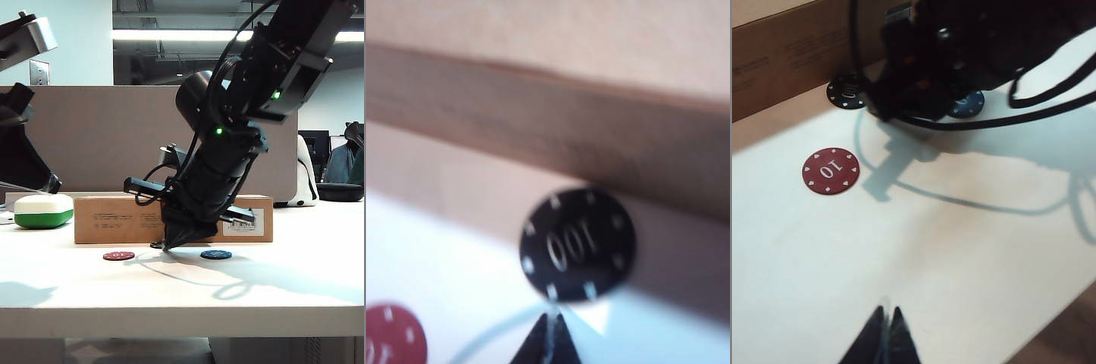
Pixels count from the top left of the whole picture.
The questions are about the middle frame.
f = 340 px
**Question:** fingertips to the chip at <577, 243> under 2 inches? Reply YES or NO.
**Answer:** YES

